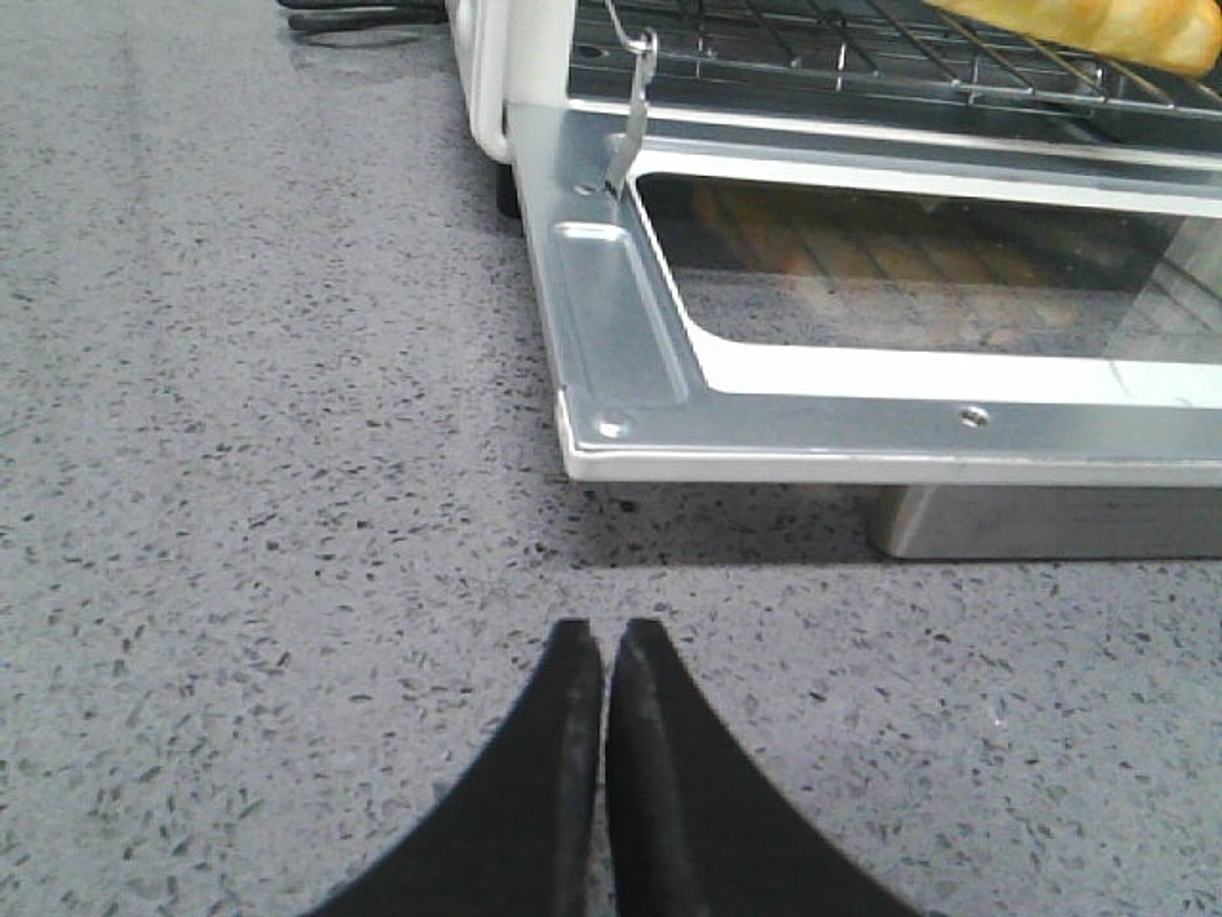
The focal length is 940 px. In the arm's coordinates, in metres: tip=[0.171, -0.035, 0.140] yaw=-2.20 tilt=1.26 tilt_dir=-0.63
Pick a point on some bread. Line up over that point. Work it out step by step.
Bread: at (1173, 37)
Where the gripper would land: (594, 859)
Gap right in the picture ≈ 0.169 m
Gap up in the picture ≈ 0.227 m
Picture right, in the arm's axes = (cos(yaw), sin(yaw)) = (cos(-2.20), sin(-2.20)) = (-0.589, -0.808)
Picture up, in the arm's axes = (-sin(yaw), cos(yaw)) = (0.808, -0.589)
Move = gap right × picture right + gap up × picture up = 0.169 × (-0.589, -0.808) + 0.227 × (0.808, -0.589) = (0.084, -0.270) m
New position = tip + move = (0.171, -0.035) + (0.084, -0.270) = (0.255, -0.305) m
Distance to move = √(0.084² + (-0.270)²) = 0.283 m
Lined up to begin with (within 0.02 m)? 0.283 ≥ 0.02, so no
